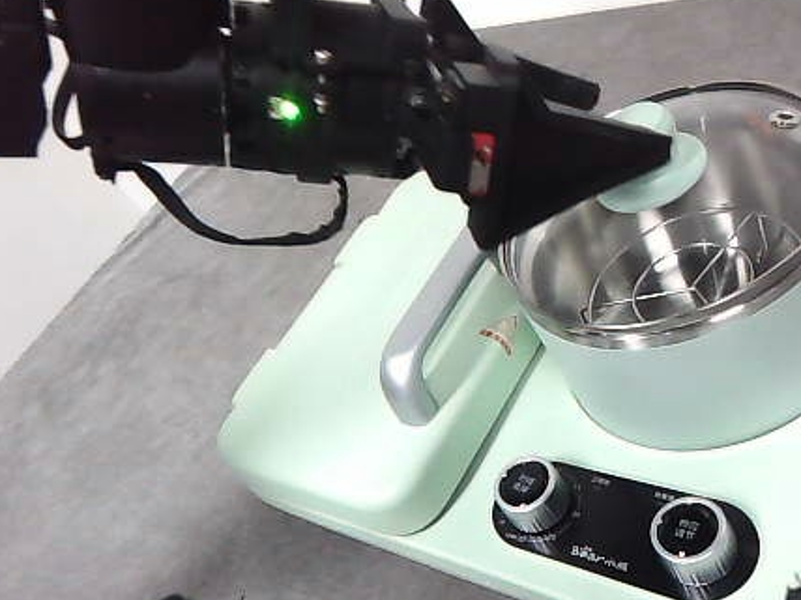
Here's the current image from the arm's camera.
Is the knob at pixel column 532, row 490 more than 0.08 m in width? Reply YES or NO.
NO
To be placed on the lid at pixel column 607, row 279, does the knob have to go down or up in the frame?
up
